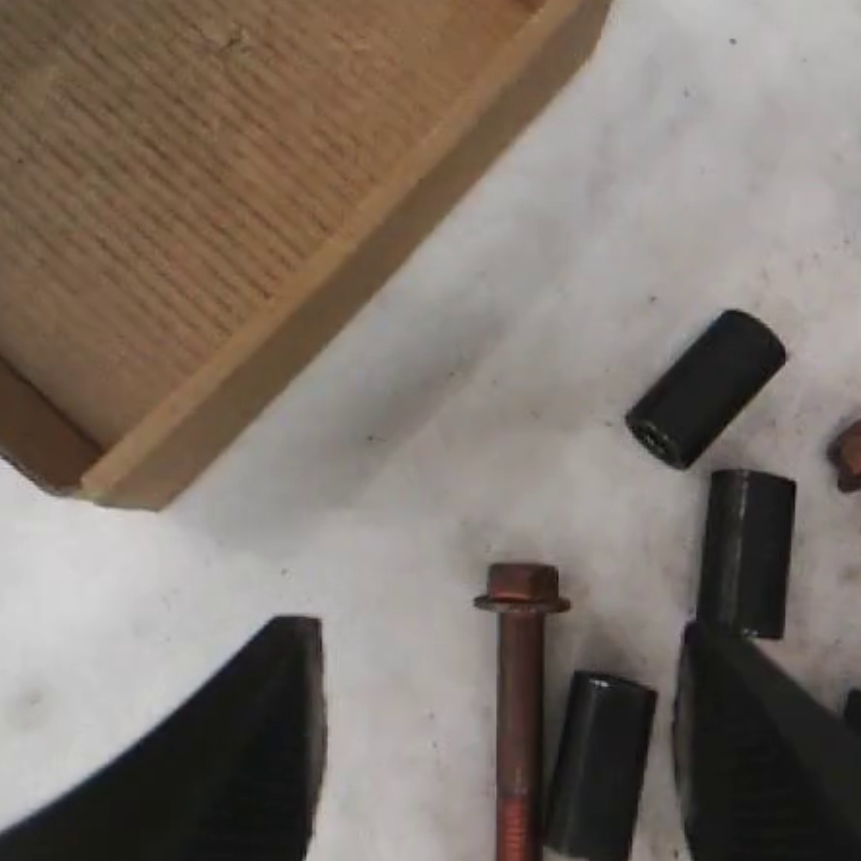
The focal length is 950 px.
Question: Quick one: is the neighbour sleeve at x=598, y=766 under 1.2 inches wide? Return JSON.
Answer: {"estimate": true}

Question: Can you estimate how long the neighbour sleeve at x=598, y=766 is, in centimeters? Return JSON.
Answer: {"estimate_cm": 4}

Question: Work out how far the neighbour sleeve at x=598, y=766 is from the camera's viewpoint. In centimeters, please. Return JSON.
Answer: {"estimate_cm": 19}

